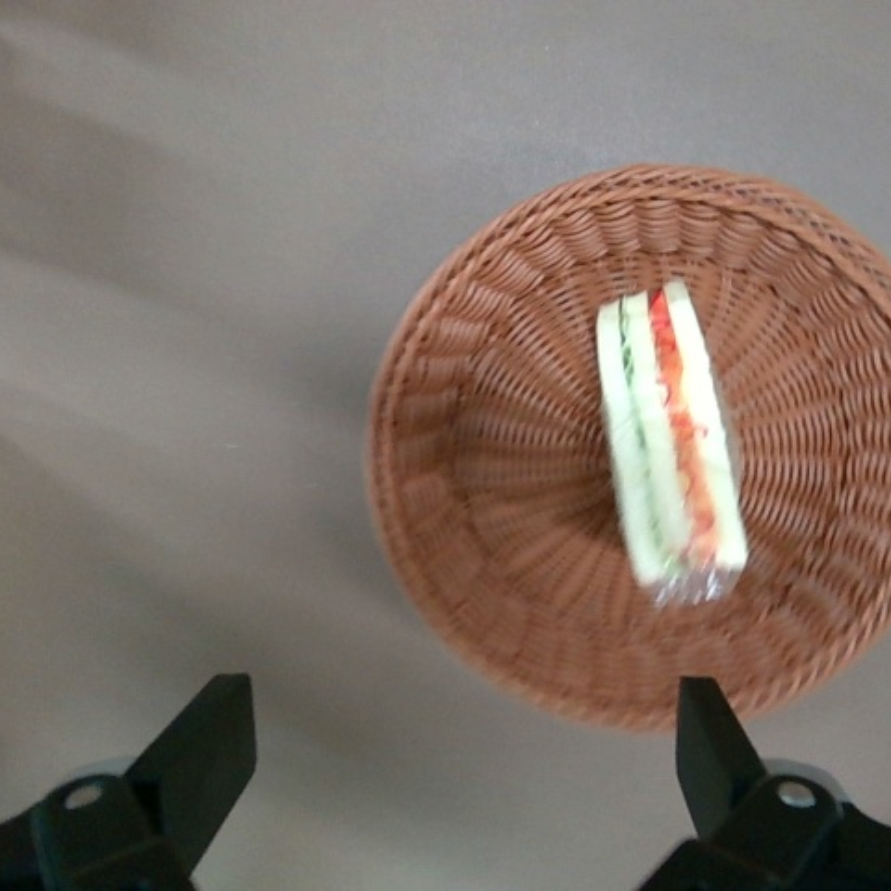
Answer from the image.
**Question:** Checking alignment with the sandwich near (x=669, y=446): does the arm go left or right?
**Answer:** right

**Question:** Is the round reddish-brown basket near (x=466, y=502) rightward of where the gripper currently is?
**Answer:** no

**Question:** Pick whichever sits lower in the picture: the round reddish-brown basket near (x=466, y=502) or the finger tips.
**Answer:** the finger tips

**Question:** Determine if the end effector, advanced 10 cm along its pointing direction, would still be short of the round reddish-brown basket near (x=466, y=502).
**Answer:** yes

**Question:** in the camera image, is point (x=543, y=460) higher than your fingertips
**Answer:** yes

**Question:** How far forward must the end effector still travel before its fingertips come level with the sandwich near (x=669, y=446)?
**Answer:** roughly 15.7 cm

